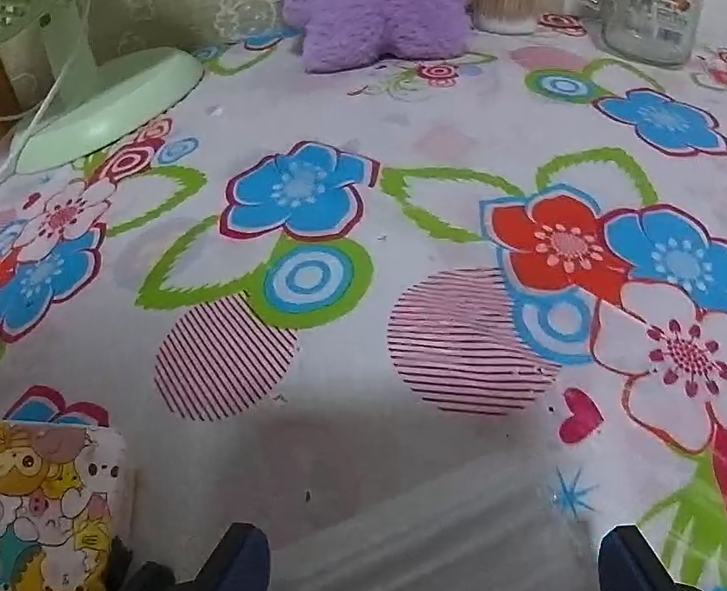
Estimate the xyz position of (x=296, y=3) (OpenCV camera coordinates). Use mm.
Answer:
(-53, -213, 342)

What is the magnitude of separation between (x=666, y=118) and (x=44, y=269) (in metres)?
0.37

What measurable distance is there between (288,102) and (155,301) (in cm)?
17.8

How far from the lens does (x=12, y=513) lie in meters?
0.12

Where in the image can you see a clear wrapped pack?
(430, 572)

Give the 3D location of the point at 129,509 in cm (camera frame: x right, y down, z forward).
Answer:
(-7.3, 6.0, 14.1)

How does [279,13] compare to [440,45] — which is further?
[279,13]

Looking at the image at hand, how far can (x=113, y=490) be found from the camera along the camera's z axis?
129mm

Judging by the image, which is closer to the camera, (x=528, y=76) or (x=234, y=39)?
(x=528, y=76)

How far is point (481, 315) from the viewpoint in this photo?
183 mm

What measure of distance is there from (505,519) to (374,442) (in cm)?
4.5

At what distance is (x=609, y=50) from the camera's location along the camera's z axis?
1.219 feet

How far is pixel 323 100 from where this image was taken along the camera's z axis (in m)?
0.33

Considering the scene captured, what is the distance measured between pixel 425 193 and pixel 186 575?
0.18m

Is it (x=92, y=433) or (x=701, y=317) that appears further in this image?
(x=701, y=317)

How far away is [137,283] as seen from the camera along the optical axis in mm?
223

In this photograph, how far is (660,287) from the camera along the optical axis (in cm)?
18.4

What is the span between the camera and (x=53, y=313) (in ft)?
0.73
